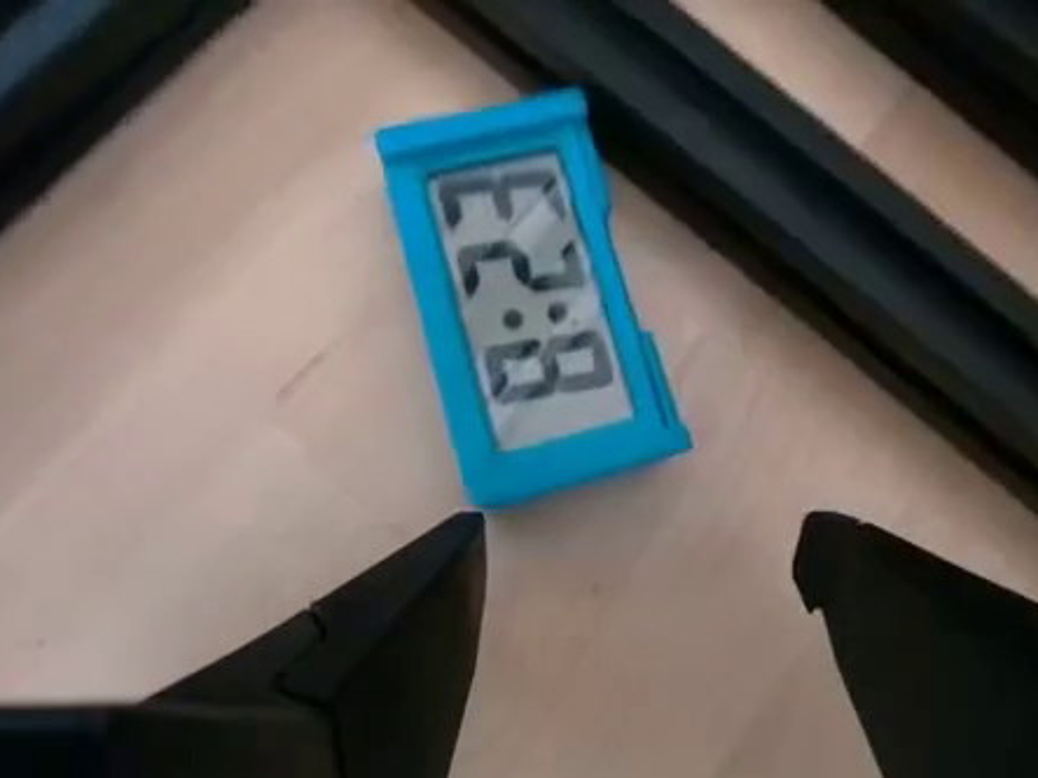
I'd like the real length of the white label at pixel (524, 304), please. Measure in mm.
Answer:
Around 45 millimetres.
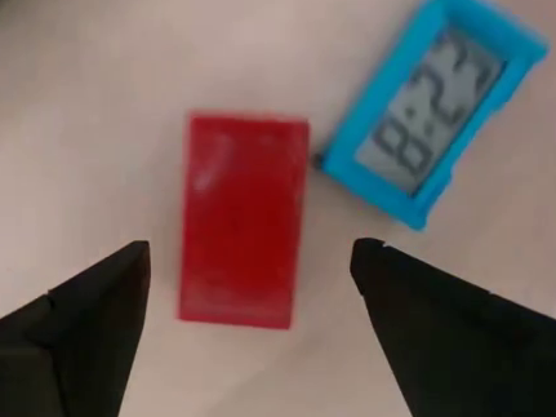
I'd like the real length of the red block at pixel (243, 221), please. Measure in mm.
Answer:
Around 61 millimetres.
